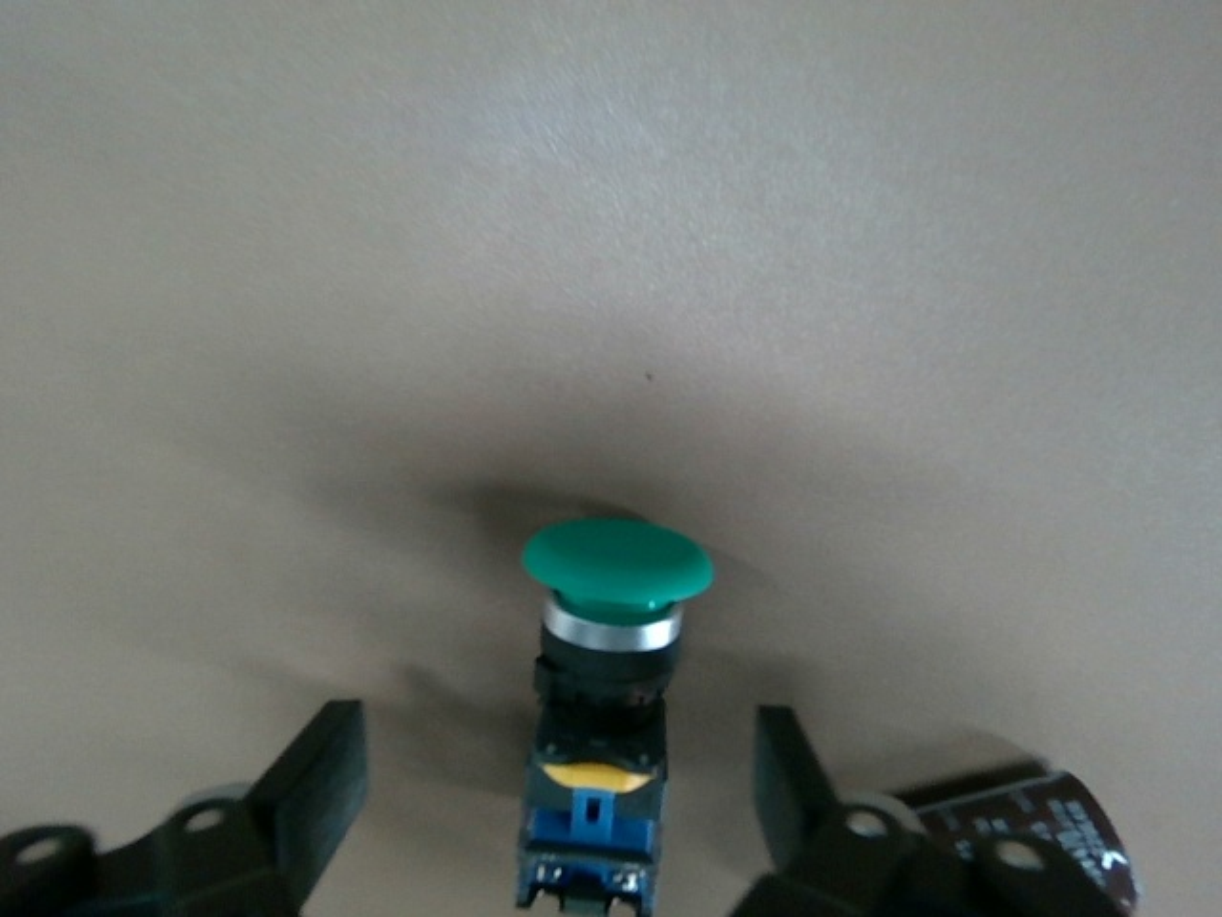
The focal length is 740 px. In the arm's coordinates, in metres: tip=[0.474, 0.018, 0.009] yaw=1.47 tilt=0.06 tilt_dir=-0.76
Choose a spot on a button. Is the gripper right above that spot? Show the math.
Button: pixel (615, 669)
Where the gripper would land: (566, 730)
Gap right in the image: about 0.013 m
Gap up in the image: about 0.024 m
Image right, in the arm's axes = (cos(yaw), sin(yaw)) = (cos(1.47), sin(1.47)) = (0.101, 0.995)
Image up, in the arm's axes = (-sin(yaw), cos(yaw)) = (-0.995, 0.101)
Move = gap right * image right + gap up * image up = 0.013 * (0.101, 0.995) + 0.024 * (-0.995, 0.101) = (-0.023, 0.015) m
Target = tip + move = (0.474, 0.018) + (-0.023, 0.015) = (0.451, 0.033) m
Distance to move = sqrt((-0.023)^2 + 0.015^2) = 0.027 m
Lined up (within 0.02 m)? 0.027 >= 0.02, so no
